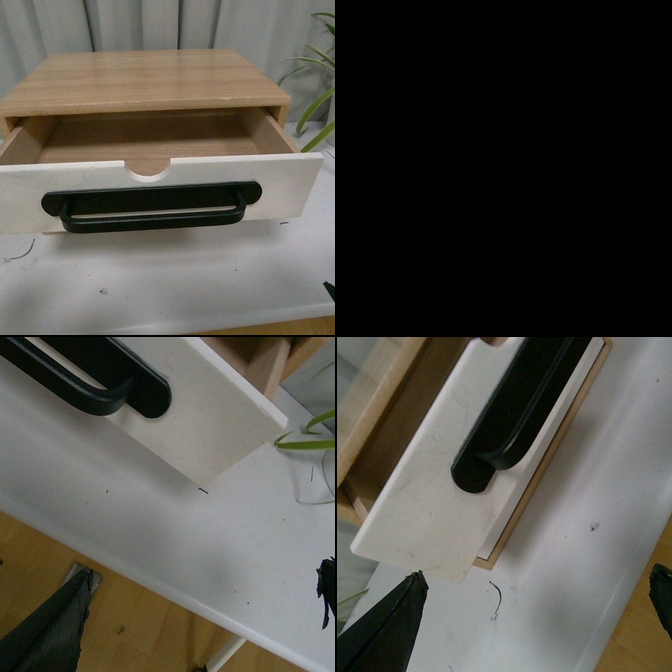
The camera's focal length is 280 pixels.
Prompt: What's the distance from my viewpoint to the wood floor @ (x=10, y=567) (inches)? Digits only.
Response: 36.8

Prompt: What's the distance from my viewpoint to the point at (x=251, y=409) (inches)? Digits only.
Response: 5.4

Prompt: What's the distance from my viewpoint to the point at (x=237, y=395) (inches)? Digits only.
Response: 5.3

Prompt: What's the distance from my viewpoint to the point at (x=238, y=520) (inches)? Digits only.
Response: 14.9

Prompt: What's the distance from my viewpoint to the point at (x=318, y=557) (inches)? Digits only.
Response: 17.0

Prompt: What's the distance from my viewpoint to the point at (x=106, y=638) (inches)? Digits only.
Response: 38.7

Prompt: How far does the camera sit from the point at (x=79, y=503) (inches)? Digits only.
Response: 11.1

